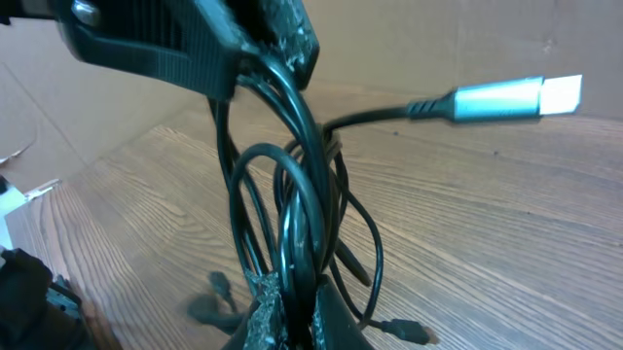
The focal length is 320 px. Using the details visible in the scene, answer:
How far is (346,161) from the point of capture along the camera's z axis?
59.7 centimetres

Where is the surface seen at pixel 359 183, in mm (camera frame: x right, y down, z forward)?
(87, 17, 541)

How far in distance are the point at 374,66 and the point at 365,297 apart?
22.73 inches

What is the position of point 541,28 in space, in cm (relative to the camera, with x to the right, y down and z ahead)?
(38.2, -23.8, 51.2)

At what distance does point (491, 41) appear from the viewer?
0.572 metres

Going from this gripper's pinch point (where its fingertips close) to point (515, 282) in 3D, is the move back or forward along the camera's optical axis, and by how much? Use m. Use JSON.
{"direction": "forward", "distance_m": 0.258}

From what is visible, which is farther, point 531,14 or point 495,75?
point 495,75

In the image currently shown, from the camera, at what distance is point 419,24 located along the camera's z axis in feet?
2.106

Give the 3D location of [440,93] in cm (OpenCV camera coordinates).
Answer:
(29.2, -17.7, 69.7)

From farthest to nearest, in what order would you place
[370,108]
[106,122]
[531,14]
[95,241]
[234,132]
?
[106,122] → [234,132] → [370,108] → [95,241] → [531,14]

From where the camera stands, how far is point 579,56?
500 mm

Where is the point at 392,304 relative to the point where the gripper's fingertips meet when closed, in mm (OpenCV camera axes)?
(98, 118, 271)

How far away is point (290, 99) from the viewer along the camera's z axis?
0.302 ft

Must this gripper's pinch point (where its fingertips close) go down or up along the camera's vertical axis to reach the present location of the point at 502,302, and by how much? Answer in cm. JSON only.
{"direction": "down", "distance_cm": 10.6}

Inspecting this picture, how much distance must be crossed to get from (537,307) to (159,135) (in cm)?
91.0

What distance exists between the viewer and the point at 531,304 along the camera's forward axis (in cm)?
33.1

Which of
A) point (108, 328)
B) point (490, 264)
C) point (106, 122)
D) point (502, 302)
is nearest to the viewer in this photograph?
point (502, 302)

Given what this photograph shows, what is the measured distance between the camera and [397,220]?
1.510 feet

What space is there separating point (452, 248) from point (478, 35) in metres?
0.415

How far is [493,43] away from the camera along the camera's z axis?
571 millimetres

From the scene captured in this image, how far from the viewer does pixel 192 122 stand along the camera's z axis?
91.1 cm

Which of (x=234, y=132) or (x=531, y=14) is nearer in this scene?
(x=531, y=14)

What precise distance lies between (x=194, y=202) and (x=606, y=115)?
738mm

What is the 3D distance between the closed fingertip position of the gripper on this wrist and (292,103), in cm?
5.5

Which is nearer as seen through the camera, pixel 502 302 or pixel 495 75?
pixel 502 302

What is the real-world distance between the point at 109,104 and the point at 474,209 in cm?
91.8

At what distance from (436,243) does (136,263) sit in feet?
1.542
